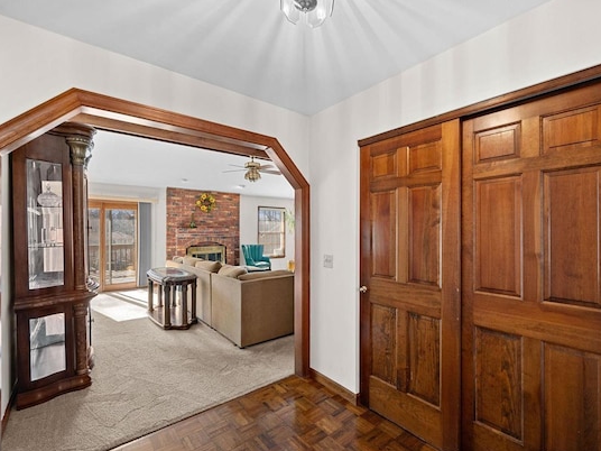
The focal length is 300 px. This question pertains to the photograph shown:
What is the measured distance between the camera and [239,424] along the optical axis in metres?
2.16

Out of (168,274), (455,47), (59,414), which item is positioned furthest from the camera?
(168,274)

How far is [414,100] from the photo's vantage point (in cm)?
204

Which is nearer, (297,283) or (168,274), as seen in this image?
(297,283)

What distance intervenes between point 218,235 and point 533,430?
757 centimetres

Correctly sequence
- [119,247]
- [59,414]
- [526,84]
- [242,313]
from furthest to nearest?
1. [119,247]
2. [242,313]
3. [59,414]
4. [526,84]

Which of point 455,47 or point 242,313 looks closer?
point 455,47

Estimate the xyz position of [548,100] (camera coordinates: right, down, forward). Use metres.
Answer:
(1.25, -0.63, 1.46)

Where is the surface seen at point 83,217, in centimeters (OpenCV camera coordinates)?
(-190, -7, 278)

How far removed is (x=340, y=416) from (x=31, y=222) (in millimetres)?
2842

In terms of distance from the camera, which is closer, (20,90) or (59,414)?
(20,90)

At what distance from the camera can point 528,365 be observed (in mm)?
1513

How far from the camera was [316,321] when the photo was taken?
2.80 meters

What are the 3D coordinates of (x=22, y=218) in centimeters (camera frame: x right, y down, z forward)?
(-214, -6, 248)

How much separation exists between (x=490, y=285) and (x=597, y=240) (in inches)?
20.6

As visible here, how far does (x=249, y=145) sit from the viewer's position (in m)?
2.63

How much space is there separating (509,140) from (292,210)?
8.37m

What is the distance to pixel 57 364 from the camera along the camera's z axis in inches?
104

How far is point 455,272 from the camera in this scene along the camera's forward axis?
1783 millimetres

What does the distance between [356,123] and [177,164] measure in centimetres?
352

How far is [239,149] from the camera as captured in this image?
285 centimetres

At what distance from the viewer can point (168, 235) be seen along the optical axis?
24.6 feet

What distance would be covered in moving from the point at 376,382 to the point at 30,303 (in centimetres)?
273
